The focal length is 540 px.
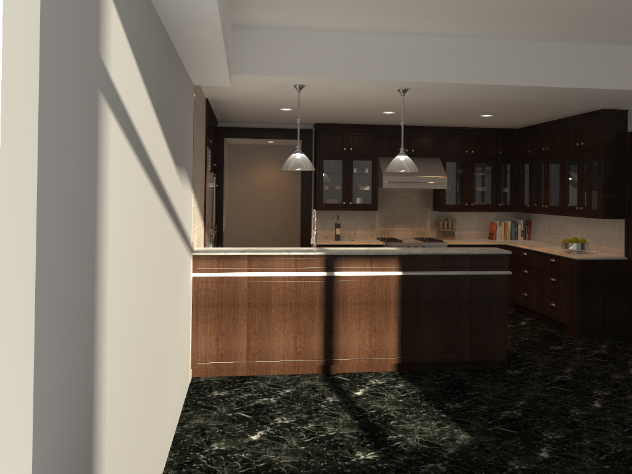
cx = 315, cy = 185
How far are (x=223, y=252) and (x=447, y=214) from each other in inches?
183

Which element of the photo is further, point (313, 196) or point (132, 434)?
point (313, 196)

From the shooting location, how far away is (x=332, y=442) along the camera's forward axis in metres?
3.51

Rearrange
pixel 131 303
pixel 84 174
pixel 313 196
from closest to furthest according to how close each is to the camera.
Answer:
pixel 84 174 < pixel 131 303 < pixel 313 196

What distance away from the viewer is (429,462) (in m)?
3.26

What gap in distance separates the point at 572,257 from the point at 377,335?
2809 mm

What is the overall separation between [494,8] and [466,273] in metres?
2.27

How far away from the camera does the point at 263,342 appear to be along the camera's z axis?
4.70 m

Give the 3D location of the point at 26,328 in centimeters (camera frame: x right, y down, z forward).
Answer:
(-48, 24, 90)

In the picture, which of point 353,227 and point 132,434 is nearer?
point 132,434

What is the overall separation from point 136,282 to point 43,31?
1.32m

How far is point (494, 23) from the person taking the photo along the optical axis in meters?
4.44

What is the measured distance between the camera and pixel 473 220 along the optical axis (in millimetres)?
8392

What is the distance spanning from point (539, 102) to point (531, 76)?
39.5 inches

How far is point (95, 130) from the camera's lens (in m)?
1.65

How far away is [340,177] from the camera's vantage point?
7.84 meters

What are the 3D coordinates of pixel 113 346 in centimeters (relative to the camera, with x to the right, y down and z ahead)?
(-71, 56, 191)

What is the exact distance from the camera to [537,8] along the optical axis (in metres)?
4.06

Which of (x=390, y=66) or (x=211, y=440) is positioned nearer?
(x=211, y=440)

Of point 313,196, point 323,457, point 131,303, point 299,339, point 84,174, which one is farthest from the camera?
point 313,196

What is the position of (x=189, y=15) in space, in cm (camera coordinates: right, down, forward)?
(-64, -85, 274)

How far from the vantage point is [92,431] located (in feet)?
5.45

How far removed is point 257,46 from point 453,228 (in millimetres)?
4793
